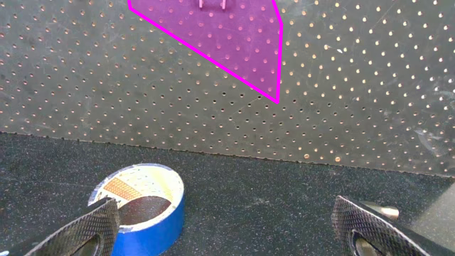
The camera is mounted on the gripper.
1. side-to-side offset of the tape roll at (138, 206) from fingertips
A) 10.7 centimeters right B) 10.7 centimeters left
B) 10.7 centimeters left
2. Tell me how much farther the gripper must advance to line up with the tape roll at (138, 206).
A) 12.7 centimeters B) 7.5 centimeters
A) 12.7 centimeters
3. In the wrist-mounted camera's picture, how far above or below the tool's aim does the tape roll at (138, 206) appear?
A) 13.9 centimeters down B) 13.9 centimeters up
A) 13.9 centimeters down
